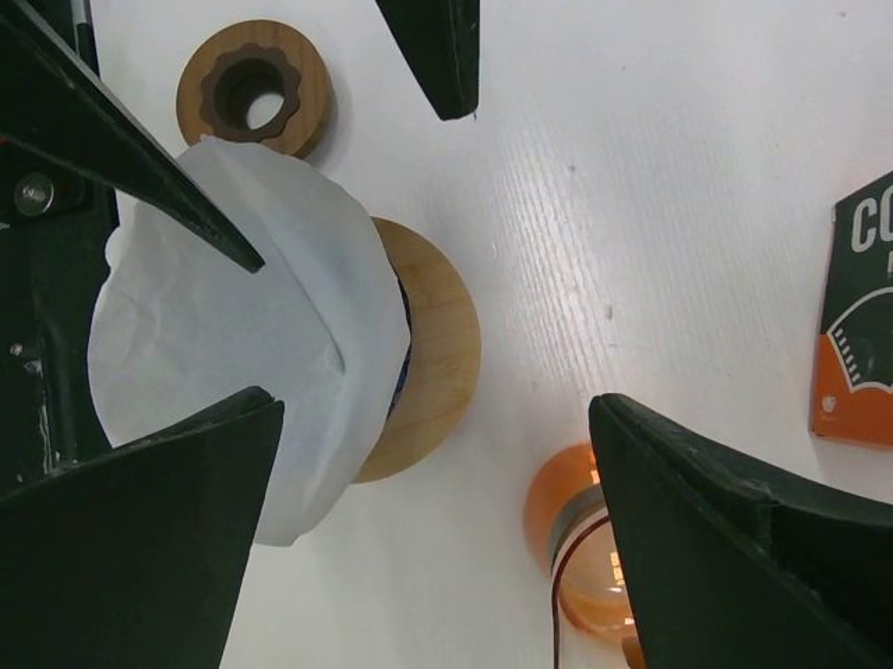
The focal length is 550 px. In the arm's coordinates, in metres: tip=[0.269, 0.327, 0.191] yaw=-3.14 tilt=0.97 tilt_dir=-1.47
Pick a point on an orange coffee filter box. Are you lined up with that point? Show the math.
Orange coffee filter box: at (854, 368)
Going straight down, the gripper lands at: (463, 392)
Error right in the picture ≈ 0.187 m
Error up in the picture ≈ 0.012 m
Picture right, in the arm's axes = (cos(yaw), sin(yaw)) = (cos(-3.14), sin(-3.14)) = (-1.000, -0.002)
Picture up, in the arm's axes = (-sin(yaw), cos(yaw)) = (0.002, -1.000)
Move = error right × picture right + error up × picture up = 0.187 × (-1.000, -0.002) + 0.012 × (0.002, -1.000) = (-0.187, -0.012) m
Goal = tip + move = (0.269, 0.327) + (-0.187, -0.012) = (0.082, 0.315) m
Distance to move = √((-0.187)² + (-0.012)²) = 0.187 m
Lined up (within 0.02 m)? 0.187 ≥ 0.02, so no
